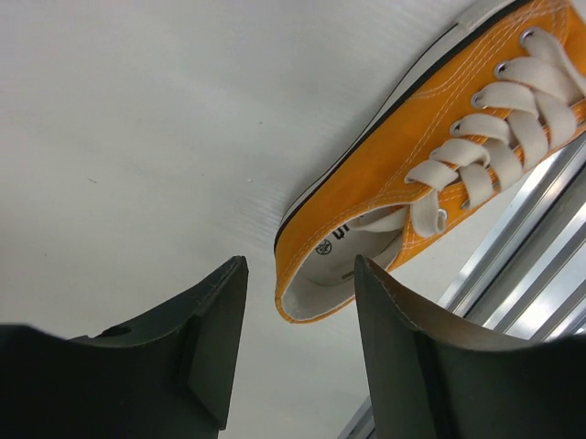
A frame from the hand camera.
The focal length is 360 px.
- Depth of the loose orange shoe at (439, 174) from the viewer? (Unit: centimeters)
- 15.7 cm
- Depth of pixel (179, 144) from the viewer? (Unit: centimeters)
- 24.0 cm
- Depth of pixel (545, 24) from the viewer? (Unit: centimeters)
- 16.0 cm
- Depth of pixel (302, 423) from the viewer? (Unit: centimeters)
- 34.4 cm
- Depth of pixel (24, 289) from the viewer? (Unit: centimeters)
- 30.4 cm
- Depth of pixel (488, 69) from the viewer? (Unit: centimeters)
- 17.1 cm
